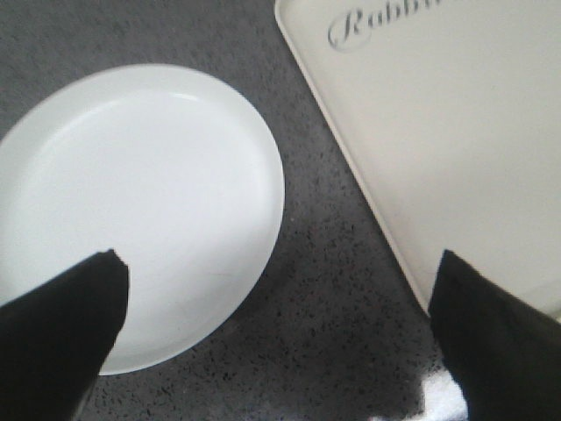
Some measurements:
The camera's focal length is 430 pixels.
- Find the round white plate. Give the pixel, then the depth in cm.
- (131, 219), 26.2 centimeters
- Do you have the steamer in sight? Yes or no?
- No
